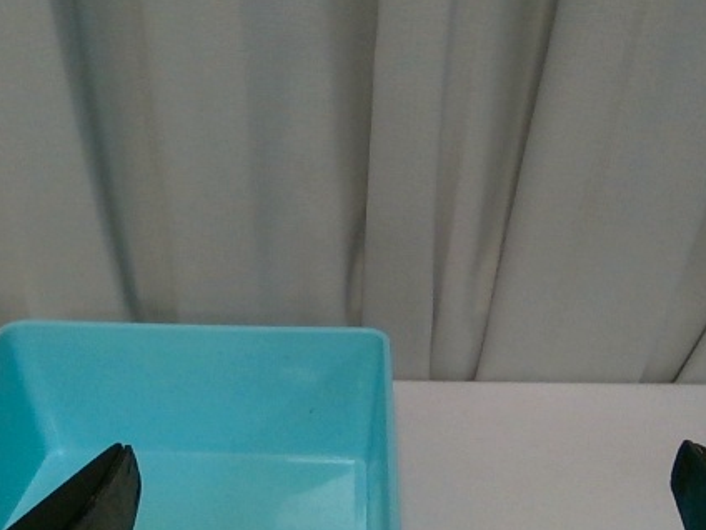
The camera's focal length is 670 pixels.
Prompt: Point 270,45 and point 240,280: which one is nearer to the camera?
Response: Point 270,45.

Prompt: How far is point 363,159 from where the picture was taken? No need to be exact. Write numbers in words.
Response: Forty-four centimetres.

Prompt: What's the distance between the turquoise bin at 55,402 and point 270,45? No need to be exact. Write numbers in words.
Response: Twenty-seven centimetres.

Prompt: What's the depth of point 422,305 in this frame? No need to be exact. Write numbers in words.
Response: Forty-eight centimetres.

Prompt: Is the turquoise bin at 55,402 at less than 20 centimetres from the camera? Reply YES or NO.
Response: NO.

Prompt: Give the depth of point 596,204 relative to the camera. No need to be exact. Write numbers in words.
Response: Forty-four centimetres.

